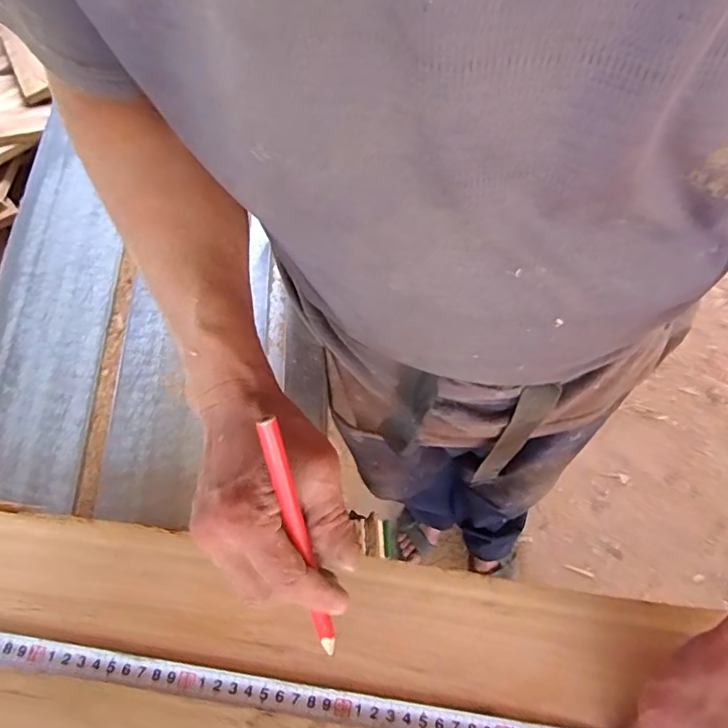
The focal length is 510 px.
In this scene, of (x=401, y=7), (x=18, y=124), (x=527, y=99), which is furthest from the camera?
(x=18, y=124)

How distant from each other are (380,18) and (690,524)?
143.4 centimetres

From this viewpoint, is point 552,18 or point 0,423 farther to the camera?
point 0,423

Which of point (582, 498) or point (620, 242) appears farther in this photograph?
point (582, 498)

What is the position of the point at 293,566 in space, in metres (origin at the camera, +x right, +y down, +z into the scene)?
(-0.037, 0.106, 0.263)

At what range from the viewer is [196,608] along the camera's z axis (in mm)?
333

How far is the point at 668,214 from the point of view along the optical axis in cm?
21.4

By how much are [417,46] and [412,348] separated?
0.17 metres

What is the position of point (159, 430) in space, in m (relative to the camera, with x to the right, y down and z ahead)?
(-0.167, 0.055, 0.417)

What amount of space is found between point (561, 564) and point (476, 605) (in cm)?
97.7

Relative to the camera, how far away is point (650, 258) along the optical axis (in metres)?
0.24

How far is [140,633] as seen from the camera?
0.33m

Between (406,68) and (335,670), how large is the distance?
0.33 metres

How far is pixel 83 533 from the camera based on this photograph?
35.9 cm

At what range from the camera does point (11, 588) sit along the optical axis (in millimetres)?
341

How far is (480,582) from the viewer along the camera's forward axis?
0.34 metres

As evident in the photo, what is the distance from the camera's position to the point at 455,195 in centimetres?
20.4

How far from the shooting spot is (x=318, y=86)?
18.2 cm

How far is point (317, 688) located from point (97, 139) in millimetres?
364

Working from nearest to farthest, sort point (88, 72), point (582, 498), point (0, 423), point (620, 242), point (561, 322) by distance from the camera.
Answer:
point (620, 242) < point (561, 322) < point (88, 72) < point (0, 423) < point (582, 498)

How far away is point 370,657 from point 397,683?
2.3 cm

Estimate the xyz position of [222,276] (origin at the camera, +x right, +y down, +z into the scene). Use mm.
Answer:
(-88, -54, 322)

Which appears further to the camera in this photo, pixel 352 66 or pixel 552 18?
pixel 352 66
